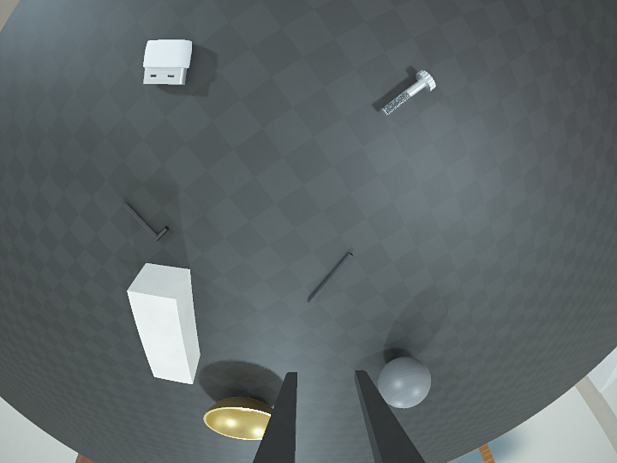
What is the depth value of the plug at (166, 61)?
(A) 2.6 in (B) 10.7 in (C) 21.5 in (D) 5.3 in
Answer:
D
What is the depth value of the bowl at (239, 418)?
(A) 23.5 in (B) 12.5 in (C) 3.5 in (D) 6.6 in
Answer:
B
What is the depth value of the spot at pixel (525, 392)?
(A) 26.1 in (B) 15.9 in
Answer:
B
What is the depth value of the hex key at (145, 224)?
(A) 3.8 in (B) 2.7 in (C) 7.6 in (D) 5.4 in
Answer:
C
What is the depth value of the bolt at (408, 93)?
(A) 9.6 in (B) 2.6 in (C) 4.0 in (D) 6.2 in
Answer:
D
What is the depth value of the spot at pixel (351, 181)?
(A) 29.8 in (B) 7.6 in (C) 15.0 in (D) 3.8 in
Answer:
B
